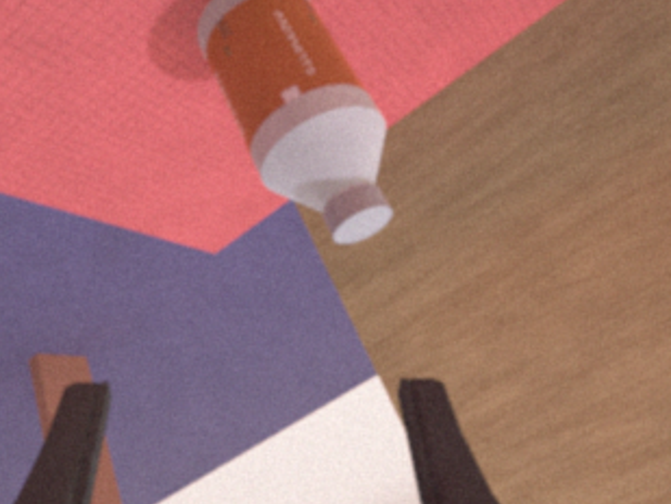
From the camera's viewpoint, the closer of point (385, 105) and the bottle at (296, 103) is the bottle at (296, 103).
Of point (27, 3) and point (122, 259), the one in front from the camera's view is point (27, 3).
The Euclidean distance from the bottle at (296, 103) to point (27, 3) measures 13.8 cm.
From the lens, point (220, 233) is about 56.9 cm away.
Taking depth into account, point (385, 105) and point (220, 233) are 18.0 cm apart.
